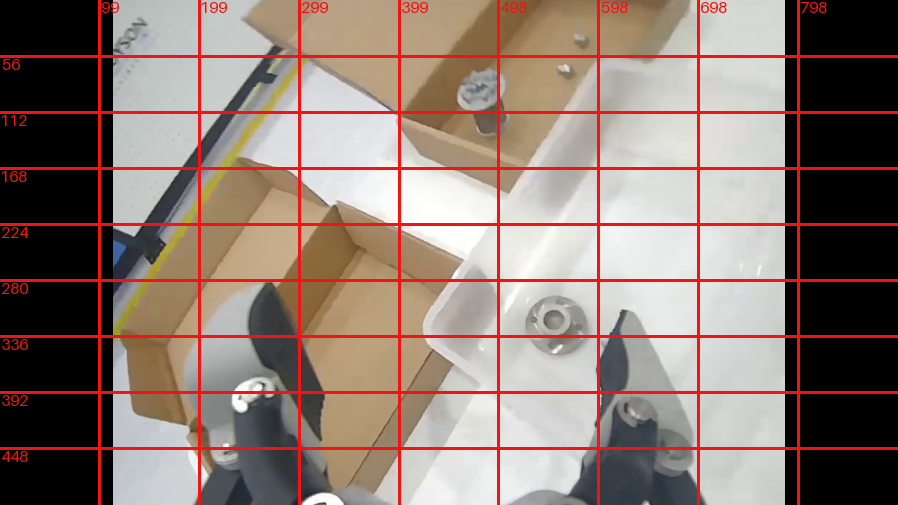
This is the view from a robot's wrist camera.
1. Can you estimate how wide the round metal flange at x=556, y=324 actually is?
0.055 meters wide.
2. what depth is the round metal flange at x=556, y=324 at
About 0.313 meters.
